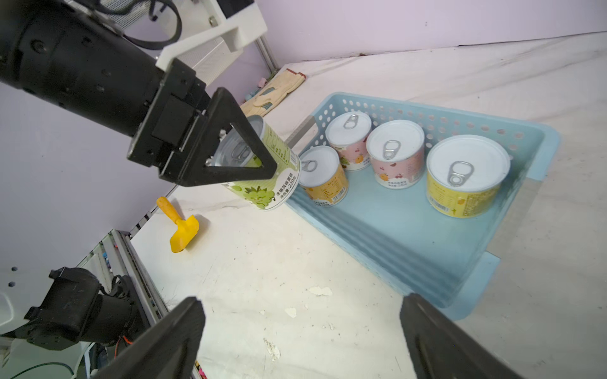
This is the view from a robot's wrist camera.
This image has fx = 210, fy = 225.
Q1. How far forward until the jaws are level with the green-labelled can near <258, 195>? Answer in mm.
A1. 122mm

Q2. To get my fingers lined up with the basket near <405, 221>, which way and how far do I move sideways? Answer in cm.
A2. 14.4cm right

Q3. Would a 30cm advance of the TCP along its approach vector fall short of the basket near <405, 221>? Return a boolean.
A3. false

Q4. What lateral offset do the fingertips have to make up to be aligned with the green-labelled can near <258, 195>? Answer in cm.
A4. 4.3cm left

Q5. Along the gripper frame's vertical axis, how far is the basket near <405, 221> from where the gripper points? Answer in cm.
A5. 8.6cm down

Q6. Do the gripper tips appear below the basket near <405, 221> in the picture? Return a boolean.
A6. true

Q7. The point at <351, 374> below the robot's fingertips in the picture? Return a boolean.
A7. true

